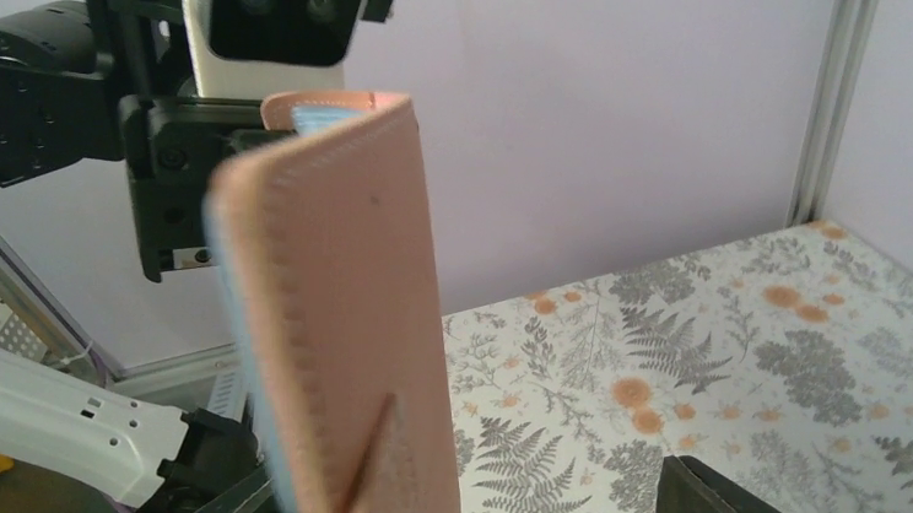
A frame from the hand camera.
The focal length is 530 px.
Relative to where the hand is now, is the leather at (x=318, y=203) left or right?
left
